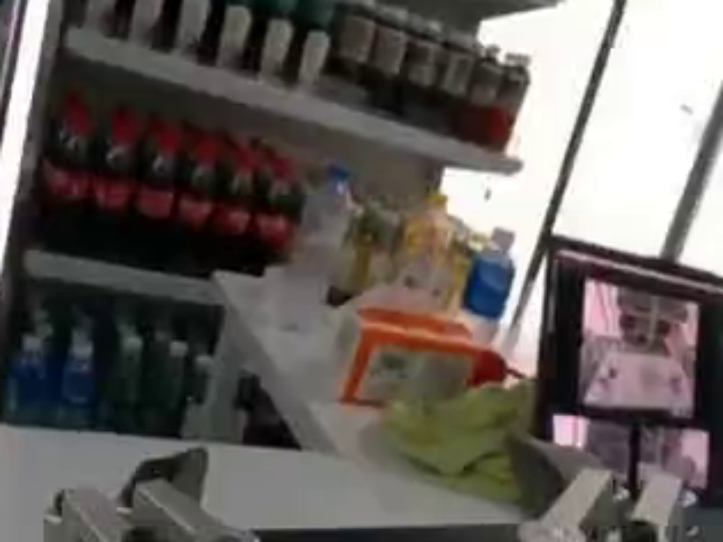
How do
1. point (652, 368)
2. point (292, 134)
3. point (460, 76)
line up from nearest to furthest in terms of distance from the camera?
point (652, 368), point (460, 76), point (292, 134)

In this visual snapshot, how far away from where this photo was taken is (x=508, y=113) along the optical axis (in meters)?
1.537

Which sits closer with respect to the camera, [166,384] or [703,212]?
[166,384]

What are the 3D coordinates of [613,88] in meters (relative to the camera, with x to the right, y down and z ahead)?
(0.746, -0.537, 2.280)

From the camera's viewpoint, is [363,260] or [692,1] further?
[692,1]

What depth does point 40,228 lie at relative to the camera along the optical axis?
1222 mm

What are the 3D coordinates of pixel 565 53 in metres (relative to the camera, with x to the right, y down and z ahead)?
(0.553, -0.585, 2.090)

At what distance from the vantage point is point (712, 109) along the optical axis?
7.975ft

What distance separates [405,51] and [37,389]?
879 millimetres

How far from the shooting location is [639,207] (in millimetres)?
2443

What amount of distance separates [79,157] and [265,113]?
50.2cm

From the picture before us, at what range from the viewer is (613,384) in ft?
2.382

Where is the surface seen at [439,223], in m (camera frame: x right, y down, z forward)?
(0.109, -0.065, 1.077)

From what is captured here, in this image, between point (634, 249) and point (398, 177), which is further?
point (634, 249)

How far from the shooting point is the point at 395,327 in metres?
0.814

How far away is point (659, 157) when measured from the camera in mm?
2420

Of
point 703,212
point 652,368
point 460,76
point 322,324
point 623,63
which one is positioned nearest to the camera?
point 652,368

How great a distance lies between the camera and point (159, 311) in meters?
1.511

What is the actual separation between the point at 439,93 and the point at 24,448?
3.685ft

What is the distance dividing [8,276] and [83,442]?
0.665m

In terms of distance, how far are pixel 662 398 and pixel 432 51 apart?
87.5 cm

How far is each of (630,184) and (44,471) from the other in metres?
2.211

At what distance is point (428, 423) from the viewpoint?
700mm
